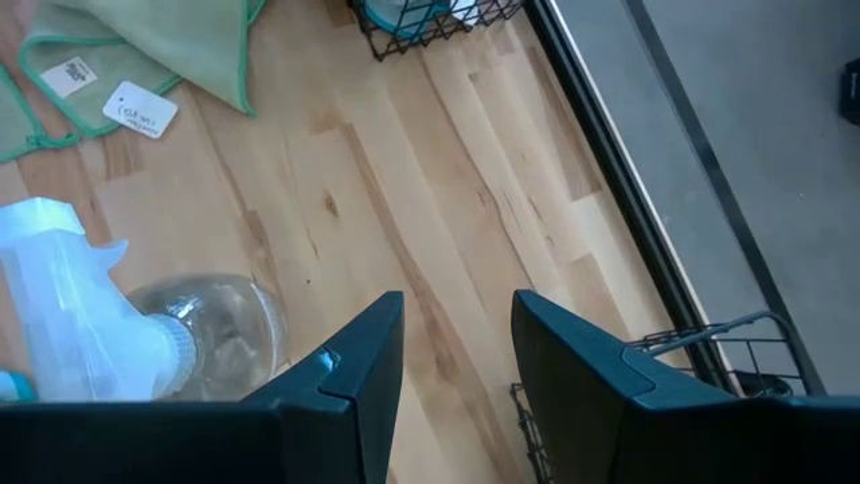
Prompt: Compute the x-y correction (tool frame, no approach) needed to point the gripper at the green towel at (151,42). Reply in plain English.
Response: Needs 24.2 cm left and 8.3 cm up to point at the green towel.

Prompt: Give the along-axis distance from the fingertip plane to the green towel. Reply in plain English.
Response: 29.7 cm or so.

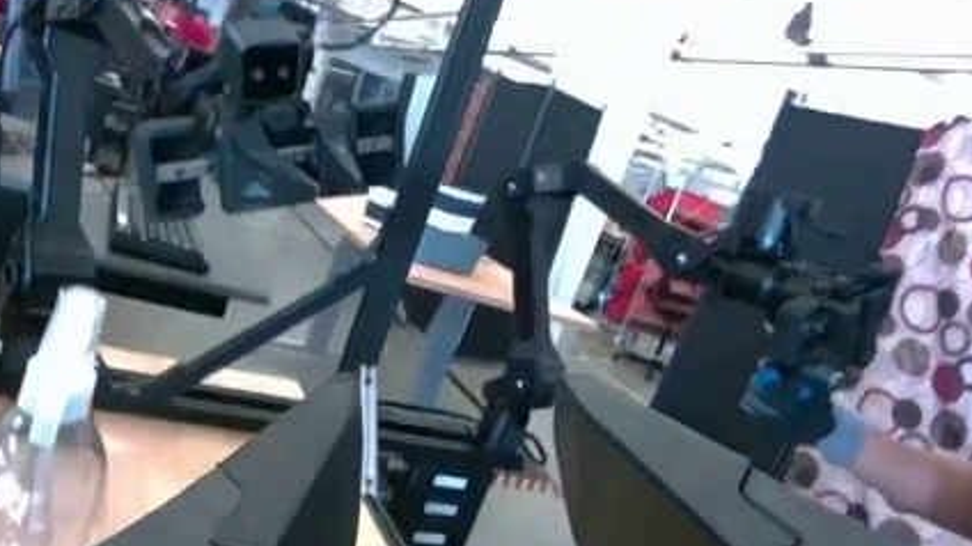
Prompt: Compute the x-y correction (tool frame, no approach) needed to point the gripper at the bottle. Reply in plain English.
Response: Needs 18.1 cm left and 15.5 cm down to point at the bottle.

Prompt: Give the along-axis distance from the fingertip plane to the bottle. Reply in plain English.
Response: 19.2 cm or so.

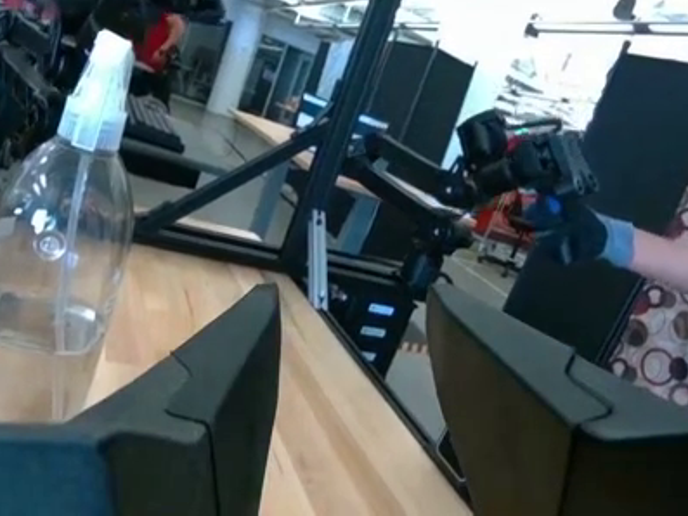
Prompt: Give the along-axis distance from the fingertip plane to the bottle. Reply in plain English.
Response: 16.6 cm or so.

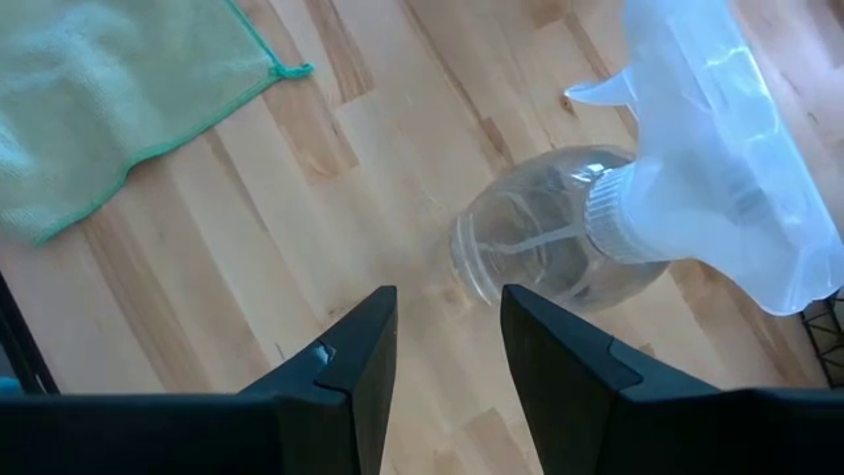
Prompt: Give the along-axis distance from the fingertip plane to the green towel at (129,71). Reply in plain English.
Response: 25.3 cm or so.

